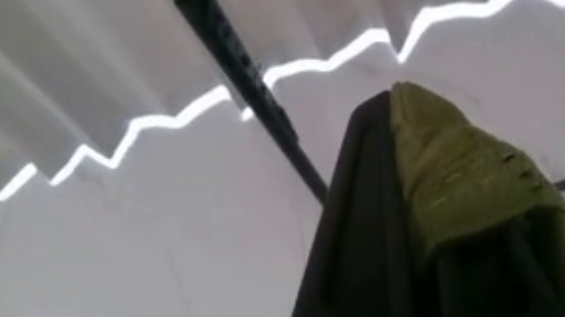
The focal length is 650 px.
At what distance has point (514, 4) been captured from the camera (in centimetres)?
146.7

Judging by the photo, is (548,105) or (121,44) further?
(121,44)

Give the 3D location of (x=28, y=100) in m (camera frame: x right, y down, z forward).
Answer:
(-0.608, -0.144, 1.612)

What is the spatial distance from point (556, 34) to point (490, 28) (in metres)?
0.152

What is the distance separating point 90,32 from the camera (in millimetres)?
1497

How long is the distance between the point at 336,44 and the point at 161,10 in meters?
0.419

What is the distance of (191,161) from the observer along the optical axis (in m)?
1.599

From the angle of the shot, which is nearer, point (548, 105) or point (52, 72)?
point (548, 105)

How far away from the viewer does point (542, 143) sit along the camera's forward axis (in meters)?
1.241

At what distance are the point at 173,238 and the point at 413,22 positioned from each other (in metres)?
0.755

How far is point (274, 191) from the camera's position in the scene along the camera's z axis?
4.752ft

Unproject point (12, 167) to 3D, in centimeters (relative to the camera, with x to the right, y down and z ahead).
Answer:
(-70.2, 2.1, 176.3)

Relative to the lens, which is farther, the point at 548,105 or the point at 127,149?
the point at 127,149

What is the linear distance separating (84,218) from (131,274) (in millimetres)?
239

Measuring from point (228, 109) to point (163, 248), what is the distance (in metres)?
0.386

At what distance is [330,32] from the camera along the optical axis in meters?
1.531

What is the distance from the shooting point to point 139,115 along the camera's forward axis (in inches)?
66.96

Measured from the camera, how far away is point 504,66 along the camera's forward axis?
4.546 feet

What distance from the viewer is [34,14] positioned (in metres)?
1.457

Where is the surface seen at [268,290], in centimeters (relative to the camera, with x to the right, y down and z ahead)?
(-2.1, 26.5, 131.4)

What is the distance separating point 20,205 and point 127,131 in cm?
33.5
